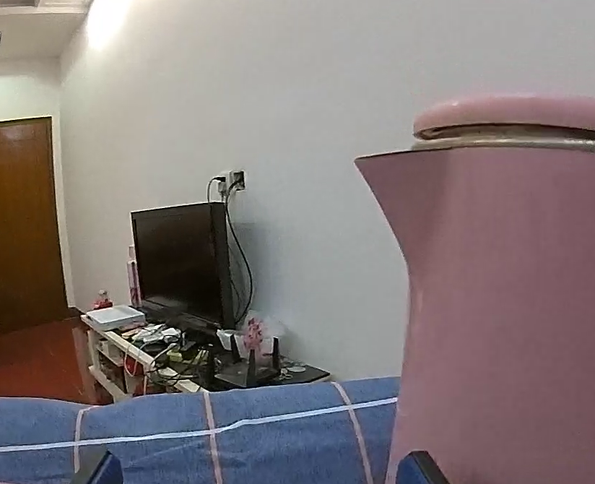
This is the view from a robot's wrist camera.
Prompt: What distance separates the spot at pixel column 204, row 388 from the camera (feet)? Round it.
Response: 4

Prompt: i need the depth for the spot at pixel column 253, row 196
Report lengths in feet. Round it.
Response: 5

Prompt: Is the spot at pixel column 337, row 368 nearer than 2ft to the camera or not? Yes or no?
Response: no

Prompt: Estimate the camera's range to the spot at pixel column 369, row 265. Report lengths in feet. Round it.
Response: 4

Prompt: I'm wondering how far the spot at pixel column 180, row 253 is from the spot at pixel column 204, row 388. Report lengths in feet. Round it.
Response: 2

